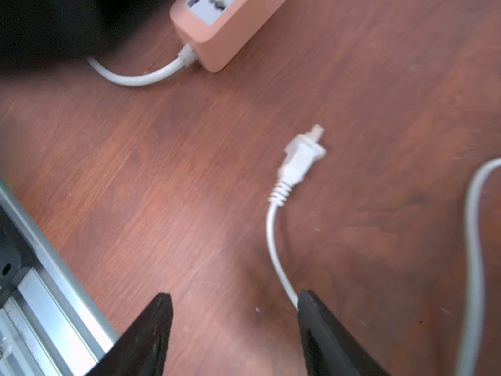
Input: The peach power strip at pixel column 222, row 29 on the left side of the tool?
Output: yes
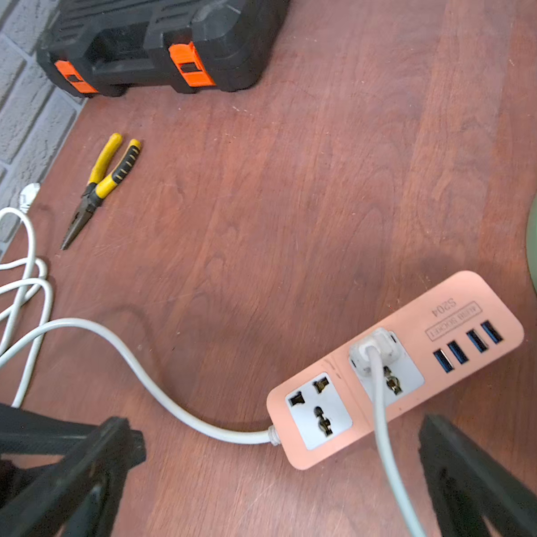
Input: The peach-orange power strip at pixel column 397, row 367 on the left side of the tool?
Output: no
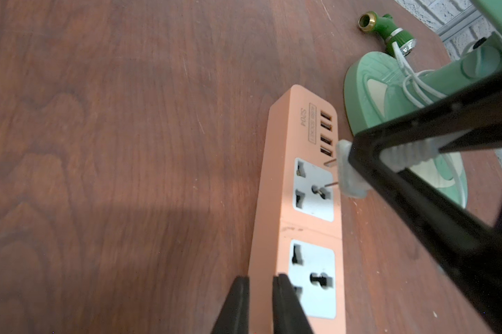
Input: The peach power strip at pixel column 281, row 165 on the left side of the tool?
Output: no
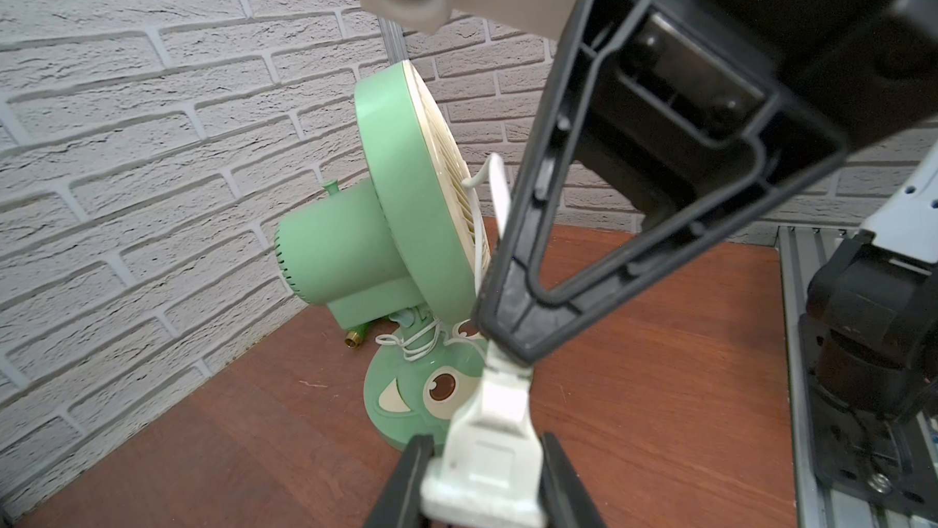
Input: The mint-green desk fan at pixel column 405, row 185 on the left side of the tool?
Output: yes
